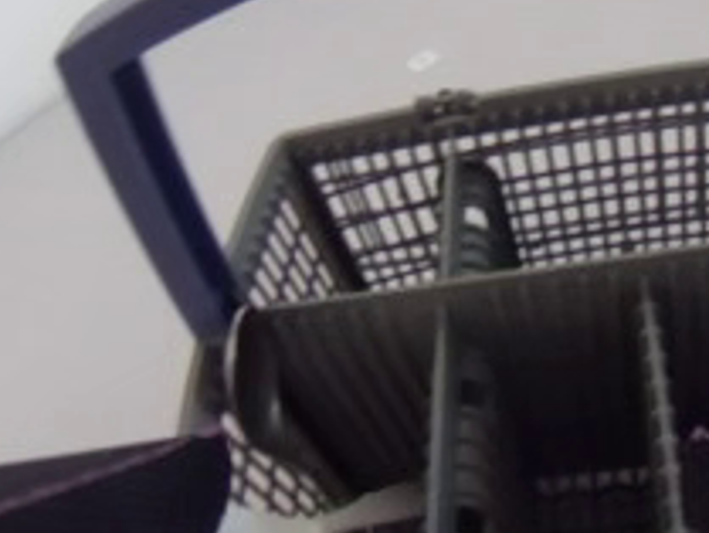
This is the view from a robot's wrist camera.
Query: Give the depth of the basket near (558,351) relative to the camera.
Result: Approximately 194 mm.
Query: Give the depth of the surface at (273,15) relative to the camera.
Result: Approximately 592 mm.
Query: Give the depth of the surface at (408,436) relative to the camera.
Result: Approximately 229 mm.
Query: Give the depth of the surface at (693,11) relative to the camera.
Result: Approximately 421 mm.
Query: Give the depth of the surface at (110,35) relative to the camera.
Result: Approximately 129 mm.
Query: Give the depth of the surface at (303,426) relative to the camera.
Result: Approximately 220 mm.
